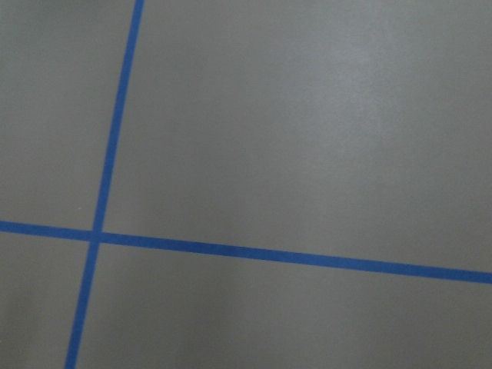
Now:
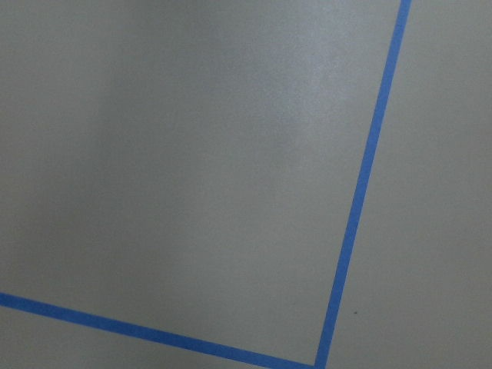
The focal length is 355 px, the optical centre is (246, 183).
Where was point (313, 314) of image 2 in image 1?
out of view
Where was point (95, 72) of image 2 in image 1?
[260, 57]
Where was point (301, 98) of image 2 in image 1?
[437, 45]
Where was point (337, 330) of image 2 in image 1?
out of view
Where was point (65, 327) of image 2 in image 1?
[280, 268]
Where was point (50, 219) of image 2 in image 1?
[249, 179]
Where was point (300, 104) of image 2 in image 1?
[437, 51]
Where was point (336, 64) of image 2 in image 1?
[459, 13]
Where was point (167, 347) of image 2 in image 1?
[372, 274]
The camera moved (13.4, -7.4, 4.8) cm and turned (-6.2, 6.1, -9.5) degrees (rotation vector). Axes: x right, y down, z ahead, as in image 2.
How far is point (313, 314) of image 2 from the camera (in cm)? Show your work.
Same point in image 1: out of view, so can't triangulate
Depth by eye ≈ 31.3 cm
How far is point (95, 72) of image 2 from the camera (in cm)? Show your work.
Same point in image 1: (260, 57)
Lens distortion: small
With the camera's turn undone = (260, 57) rotated by (6.2, -6.1, 9.5) degrees = (247, 13)
Shift in x = 247 - 95 = 152 px
Pixels from centre = 247 - 246 = 1 px
Depth = (focal length · move right - pixels from centre · move ahead) / shift = (355 · 13.4 - 1 · 4.8) / 152 = (4757 - 4.8) / 152 = 4752.2 / 152 = 31.3 cm
